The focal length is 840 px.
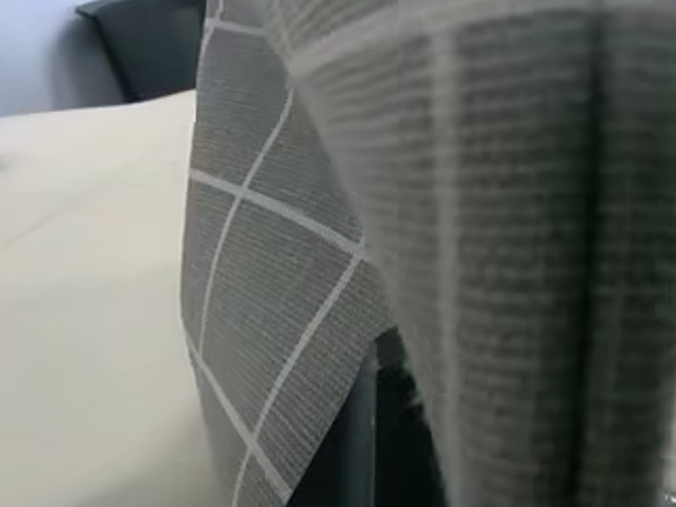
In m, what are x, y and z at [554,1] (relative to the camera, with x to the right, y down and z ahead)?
(0.014, -0.016, 0.052)

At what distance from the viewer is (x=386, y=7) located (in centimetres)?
6.2

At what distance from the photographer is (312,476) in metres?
0.069

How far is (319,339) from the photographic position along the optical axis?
102mm

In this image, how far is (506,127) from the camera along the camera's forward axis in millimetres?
54

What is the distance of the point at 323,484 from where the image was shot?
2.67 inches

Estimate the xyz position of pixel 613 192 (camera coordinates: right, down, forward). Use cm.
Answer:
(1.8, -0.4, 5.3)

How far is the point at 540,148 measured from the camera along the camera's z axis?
0.053 meters

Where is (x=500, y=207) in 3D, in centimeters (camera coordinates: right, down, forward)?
(1.1, -0.3, 5.5)

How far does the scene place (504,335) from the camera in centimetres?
5.6

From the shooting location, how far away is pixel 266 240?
0.380 ft

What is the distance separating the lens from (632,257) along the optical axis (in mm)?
53
